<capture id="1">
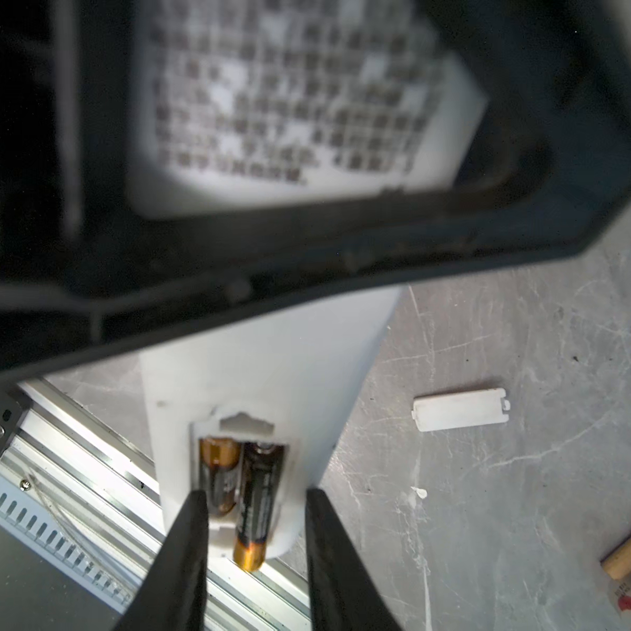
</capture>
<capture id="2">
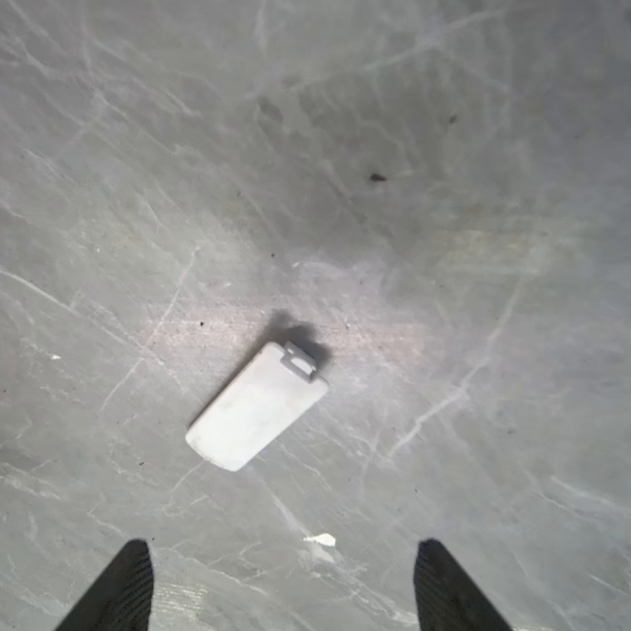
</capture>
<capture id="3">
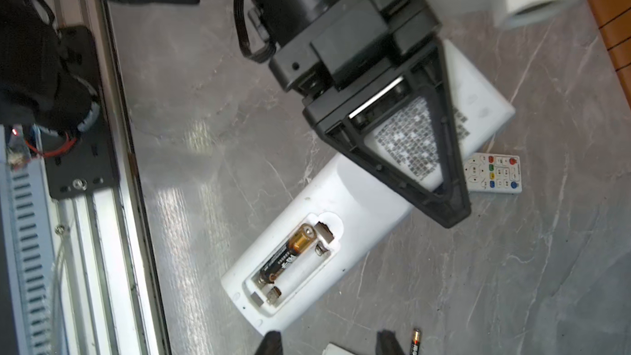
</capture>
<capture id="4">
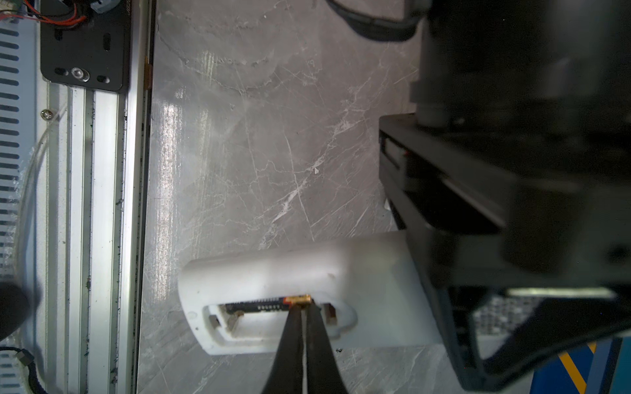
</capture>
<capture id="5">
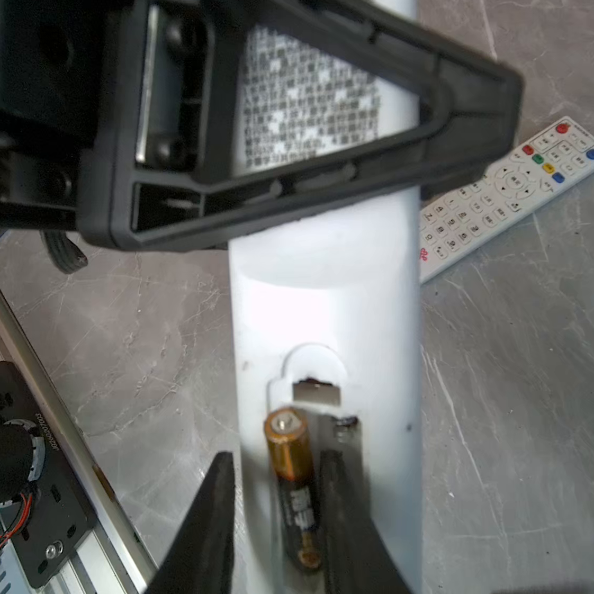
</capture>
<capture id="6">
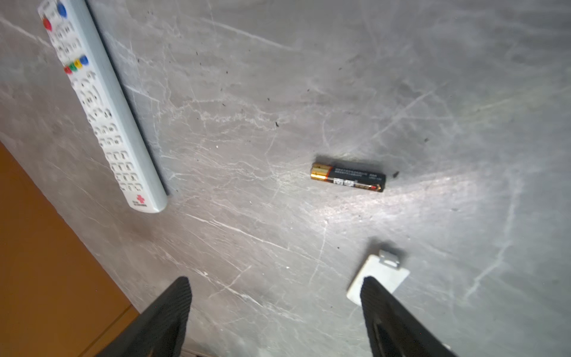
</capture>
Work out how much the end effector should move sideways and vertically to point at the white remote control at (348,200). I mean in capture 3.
0.9 cm to the right, 0.3 cm up.
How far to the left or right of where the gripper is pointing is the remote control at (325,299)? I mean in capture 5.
1.1 cm to the right.
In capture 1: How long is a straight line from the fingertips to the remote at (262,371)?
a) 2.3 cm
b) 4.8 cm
b
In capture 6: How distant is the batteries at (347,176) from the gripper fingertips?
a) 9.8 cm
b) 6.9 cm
b
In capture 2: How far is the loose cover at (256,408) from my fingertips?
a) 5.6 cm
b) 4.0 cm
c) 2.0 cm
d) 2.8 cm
a
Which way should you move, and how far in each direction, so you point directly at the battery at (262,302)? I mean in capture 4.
1.9 cm to the left, 0.1 cm up.
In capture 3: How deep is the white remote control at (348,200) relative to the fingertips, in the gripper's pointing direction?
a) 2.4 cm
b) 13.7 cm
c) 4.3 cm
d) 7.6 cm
d
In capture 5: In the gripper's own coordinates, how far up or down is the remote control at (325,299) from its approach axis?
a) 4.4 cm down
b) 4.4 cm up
b
